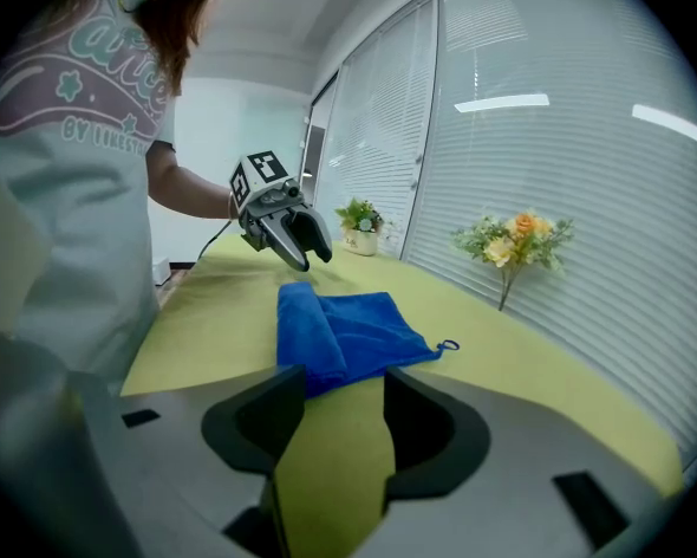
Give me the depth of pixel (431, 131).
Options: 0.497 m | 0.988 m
0.497 m

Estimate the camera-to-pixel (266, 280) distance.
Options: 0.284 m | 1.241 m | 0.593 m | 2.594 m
0.284 m

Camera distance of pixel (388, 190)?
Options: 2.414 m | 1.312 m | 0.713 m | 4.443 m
0.713 m

